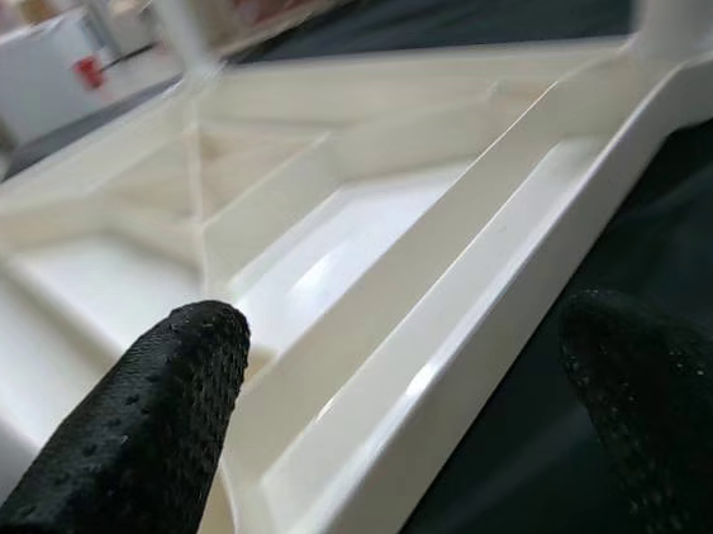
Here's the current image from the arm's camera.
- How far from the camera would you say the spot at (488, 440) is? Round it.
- Maybe 6 inches.
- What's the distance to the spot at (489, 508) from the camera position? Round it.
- The spot at (489, 508) sits about 6 inches away.
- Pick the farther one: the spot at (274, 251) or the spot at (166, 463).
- The spot at (274, 251), it's more distant.
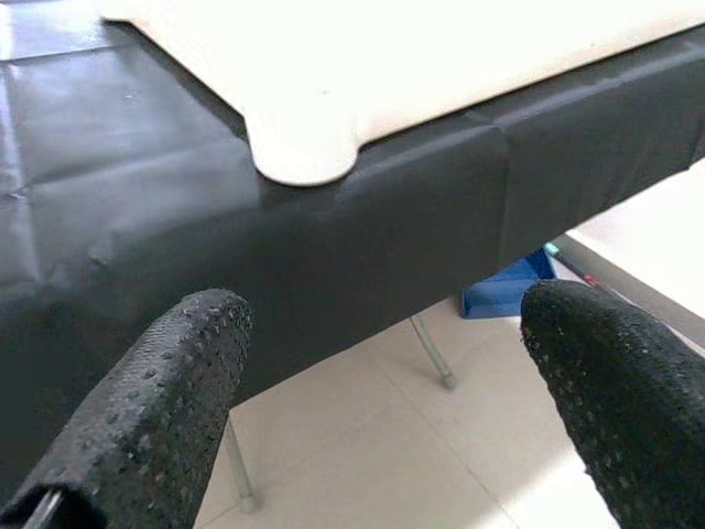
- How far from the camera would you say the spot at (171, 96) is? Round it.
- Maybe 12 inches.
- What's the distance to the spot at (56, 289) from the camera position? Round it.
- The spot at (56, 289) sits about 7 inches away.
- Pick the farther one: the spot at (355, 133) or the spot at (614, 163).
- The spot at (614, 163), it's more distant.
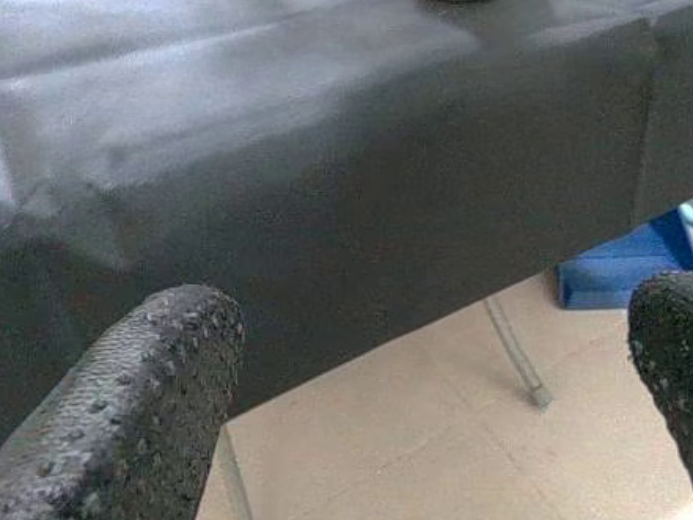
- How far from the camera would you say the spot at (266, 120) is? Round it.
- Maybe 9 inches.
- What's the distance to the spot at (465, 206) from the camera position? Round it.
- The spot at (465, 206) sits about 10 inches away.
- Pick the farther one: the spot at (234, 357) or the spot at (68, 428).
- The spot at (234, 357), it's more distant.
